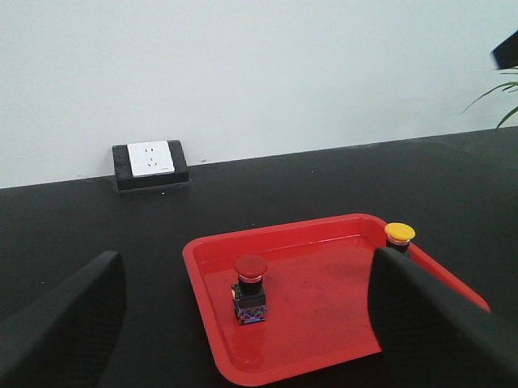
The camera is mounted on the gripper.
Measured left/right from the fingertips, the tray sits 0.082 m right.
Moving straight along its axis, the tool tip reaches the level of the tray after 0.277 m.
